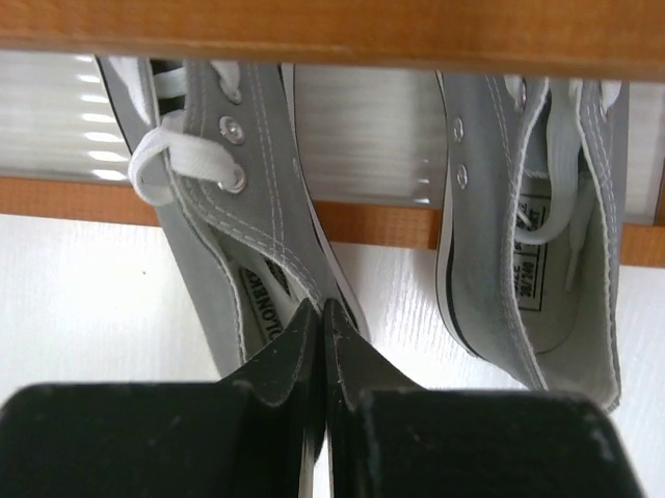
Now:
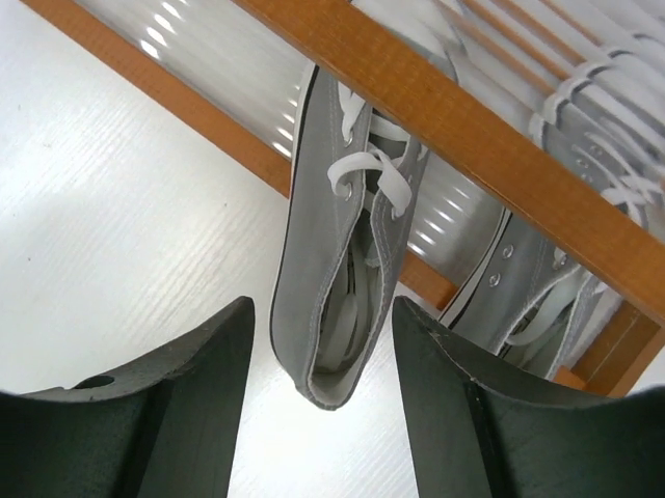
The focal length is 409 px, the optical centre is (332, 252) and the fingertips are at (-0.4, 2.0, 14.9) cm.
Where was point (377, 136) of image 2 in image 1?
[175, 98]
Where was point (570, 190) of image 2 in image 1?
out of view
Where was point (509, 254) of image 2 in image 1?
[461, 132]
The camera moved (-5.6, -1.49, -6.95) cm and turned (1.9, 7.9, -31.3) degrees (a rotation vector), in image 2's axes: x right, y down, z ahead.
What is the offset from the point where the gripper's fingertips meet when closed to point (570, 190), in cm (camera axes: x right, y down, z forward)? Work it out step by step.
Match in image 1: out of view, so can't triangulate
Estimated depth ≈ 13.2 cm
Right of the camera = (x - centre x) × depth / focal length = (570 - 332) × 13.2 / 409 = 7.7 cm
Down from the camera = (y - centre y) × depth / focal length = (190 - 252) × 13.2 / 409 = -2.0 cm
Offset = (right, down, depth) - fingertips = (7.7, -2.0, 13.2) - (-0.4, 2.0, 14.9) = (8.1, -4.0, -1.7) cm
Would closing now pinch that exact spot? no
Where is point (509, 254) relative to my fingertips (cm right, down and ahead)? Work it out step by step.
Match in image 1: (461, 132)
Lens distortion: small
With the camera's turn undone = (461, 132) rotated by (-1.9, -7.9, 31.3) degrees = (441, 216)
Shift in x = 441 - 509 = -68 px
Pixels from centre = 441 - 332 = 109 px
Depth = (focal length × move right - pixels from centre × move ahead) / shift = (409 × (-5.6) - 109 × (-6.95)) / (-68) = (-2290.4 - (-757.55)) / (-68) = -1532.85 / (-68) = 22.5 cm
Right of the camera = (x - centre x) × depth / focal length = (509 - 332) × 22.5 / 409 = 9.7 cm
Down from the camera = (y - centre y) × depth / focal length = (254 - 252) × 22.5 / 409 = 0.1 cm
Offset = (right, down, depth) - fingertips = (9.7, 0.1, 22.5) - (-0.4, 2.0, 14.9) = (10.1, -1.9, 7.6) cm
Would closing now pinch that exact spot? no
